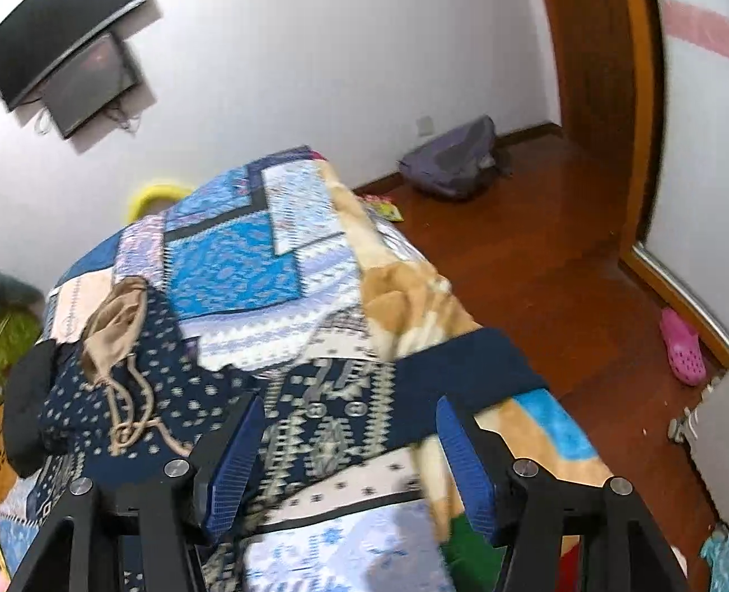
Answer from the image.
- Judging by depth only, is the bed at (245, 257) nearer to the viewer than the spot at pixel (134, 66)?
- Yes
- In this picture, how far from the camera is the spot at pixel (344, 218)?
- 58.0 centimetres
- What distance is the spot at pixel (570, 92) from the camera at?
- 133.8 centimetres
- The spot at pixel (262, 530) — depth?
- 18.3 centimetres
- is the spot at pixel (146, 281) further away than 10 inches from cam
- Yes
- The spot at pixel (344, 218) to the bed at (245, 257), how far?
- 18.4 centimetres
